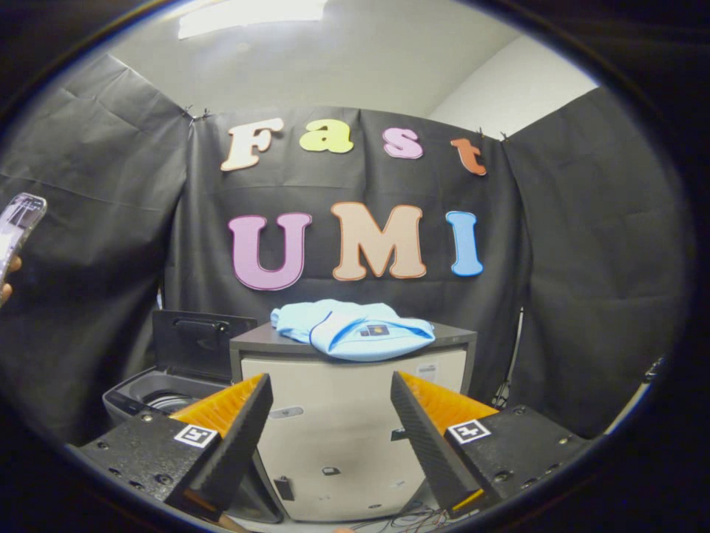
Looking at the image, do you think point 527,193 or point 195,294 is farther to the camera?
point 527,193

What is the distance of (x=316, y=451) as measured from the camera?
10.88 inches

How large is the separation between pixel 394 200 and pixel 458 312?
0.542 metres

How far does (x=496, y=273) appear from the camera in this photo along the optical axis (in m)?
0.900

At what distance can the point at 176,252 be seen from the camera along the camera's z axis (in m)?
0.691

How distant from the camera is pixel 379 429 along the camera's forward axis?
303mm

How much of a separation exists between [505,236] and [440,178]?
1.351 ft

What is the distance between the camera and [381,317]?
354mm

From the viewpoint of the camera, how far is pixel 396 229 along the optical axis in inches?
33.24

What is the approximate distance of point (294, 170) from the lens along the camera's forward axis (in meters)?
0.836

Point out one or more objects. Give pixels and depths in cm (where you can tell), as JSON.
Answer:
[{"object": "phone", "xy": [9, 248]}, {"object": "dark grey washing machine", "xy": [168, 389], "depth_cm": 43.6}, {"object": "cabinet", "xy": [345, 437], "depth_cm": 29.1}]

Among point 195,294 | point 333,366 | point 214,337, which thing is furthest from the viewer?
point 195,294

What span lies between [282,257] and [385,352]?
1.999 ft

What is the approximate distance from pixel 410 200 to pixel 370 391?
78.6 cm

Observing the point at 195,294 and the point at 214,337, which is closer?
the point at 214,337

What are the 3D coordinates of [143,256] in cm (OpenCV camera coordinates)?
(-69.4, -4.8, 57.3)

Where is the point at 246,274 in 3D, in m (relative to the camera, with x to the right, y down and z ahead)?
(-0.371, 0.028, 0.774)

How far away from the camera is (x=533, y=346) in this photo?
837 millimetres
